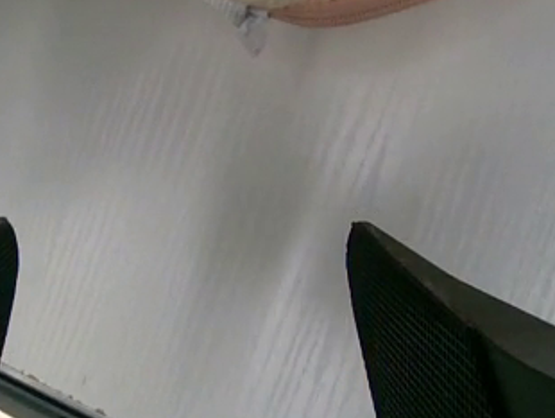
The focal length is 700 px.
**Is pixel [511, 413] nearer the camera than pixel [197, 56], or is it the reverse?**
pixel [511, 413]

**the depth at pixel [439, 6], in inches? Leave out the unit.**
9.3

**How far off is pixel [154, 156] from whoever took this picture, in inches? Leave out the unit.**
10.2

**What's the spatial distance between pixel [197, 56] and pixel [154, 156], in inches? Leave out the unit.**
1.6

